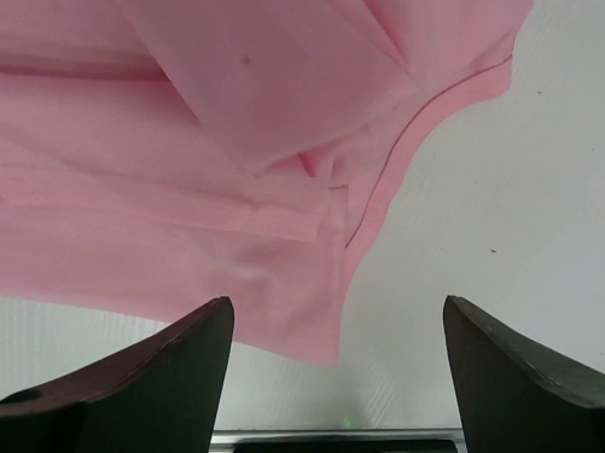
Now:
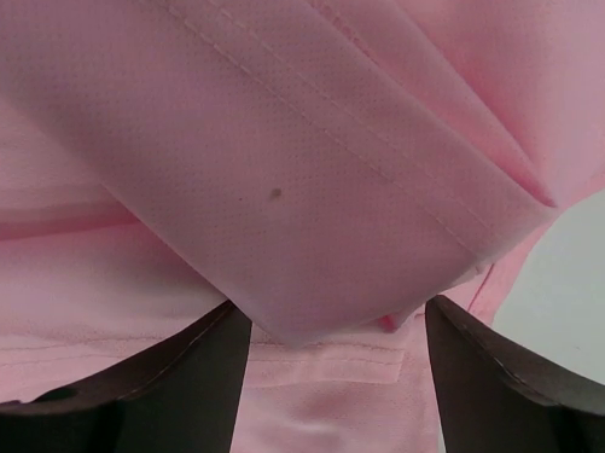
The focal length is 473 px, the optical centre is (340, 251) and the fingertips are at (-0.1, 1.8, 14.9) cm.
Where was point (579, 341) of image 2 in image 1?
[446, 245]
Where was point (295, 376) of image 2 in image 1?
[239, 225]
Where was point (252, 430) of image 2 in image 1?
[202, 270]
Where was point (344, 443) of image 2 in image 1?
[272, 288]
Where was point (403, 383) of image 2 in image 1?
[319, 244]
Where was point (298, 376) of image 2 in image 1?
[242, 225]
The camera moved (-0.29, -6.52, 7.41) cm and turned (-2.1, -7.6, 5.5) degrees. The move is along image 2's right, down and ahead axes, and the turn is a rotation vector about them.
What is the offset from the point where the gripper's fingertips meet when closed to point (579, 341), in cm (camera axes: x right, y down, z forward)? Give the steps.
Same point in image 1: (446, 245)
Lens distortion: small
Corrected for the turn = (446, 245) rotated by (2.1, 7.6, -5.5) degrees = (512, 213)
Parallax in y = 213 - 341 = -128 px
Pixels from centre = 213 - 251 = -38 px
Depth = (focal length × move down - pixels from centre × move ahead) / parallax = (473 × (-6.52) - (-38) × 7.41) / (-128) = (-3083.96 - (-281.58)) / (-128) = -2802.38 / (-128) = 21.9 cm
Right of the camera = (x - centre x) × depth / focal length = (579 - 340) × 21.9 / 473 = 11.1 cm
Down from the camera = (y - centre y) × depth / focal length = (341 - 251) × 21.9 / 473 = 4.2 cm
Offset = (right, down, depth) - fingertips = (11.1, 4.2, 21.9) - (-0.1, 1.8, 14.9) = (11.2, 2.4, 7.0) cm
Would the fingertips close on that exact spot? no
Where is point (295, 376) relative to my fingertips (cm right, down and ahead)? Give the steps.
Same point in image 1: (239, 225)
Lens distortion: small
Corrected for the turn = (239, 225) rotated by (2.1, 7.6, -5.5) degrees = (300, 215)
Parallax in y = 215 - 376 = -161 px
Pixels from centre = 215 - 251 = -36 px
Depth = (focal length × move down - pixels from centre × move ahead) / parallax = (473 × (-6.52) - (-36) × 7.41) / (-161) = (-3083.96 - (-266.76)) / (-161) = -2817.2 / (-161) = 17.5 cm
Right of the camera = (x - centre x) × depth / focal length = (295 - 340) × 17.5 / 473 = -1.7 cm
Down from the camera = (y - centre y) × depth / focal length = (376 - 251) × 17.5 / 473 = 4.6 cm
Offset = (right, down, depth) - fingertips = (-1.7, 4.6, 17.5) - (-0.1, 1.8, 14.9) = (-1.6, 2.8, 2.6) cm
Would the fingertips close on that exact spot? no
